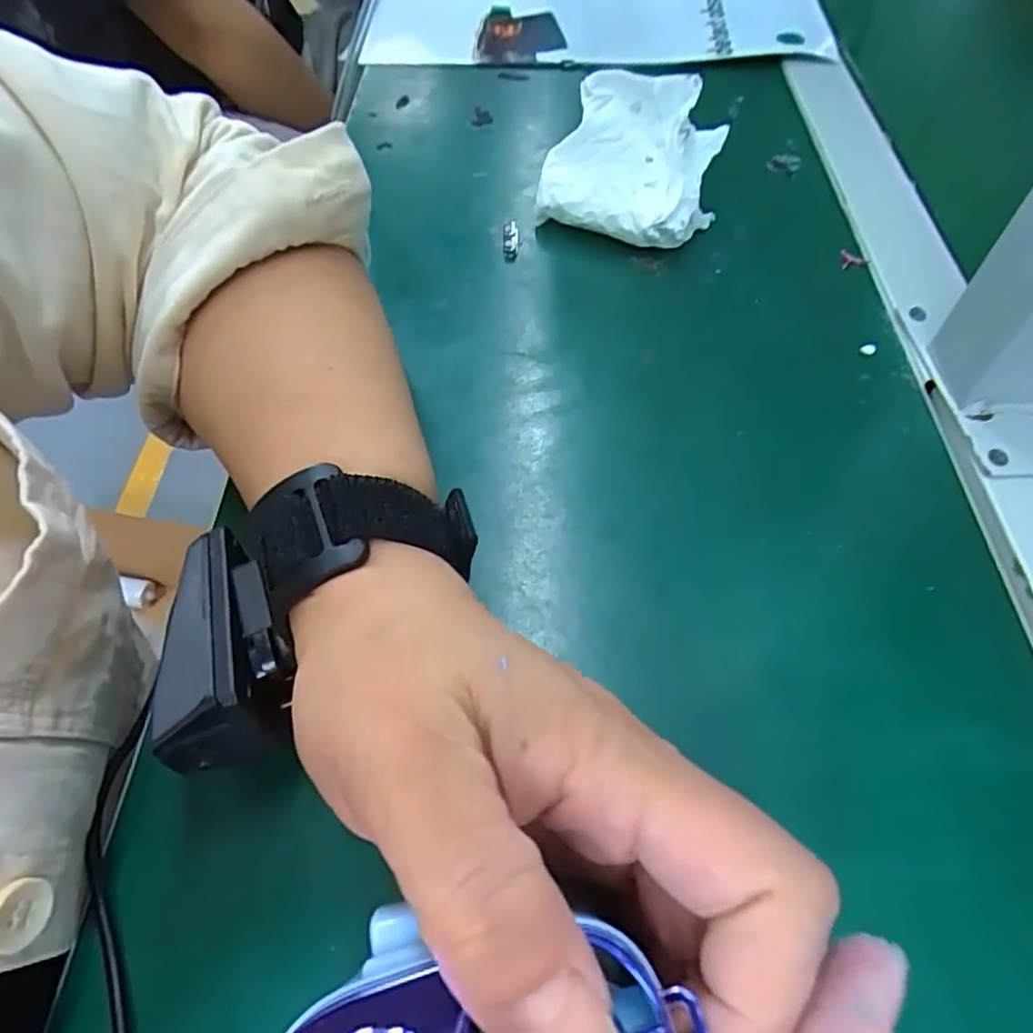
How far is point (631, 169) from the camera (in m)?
0.296
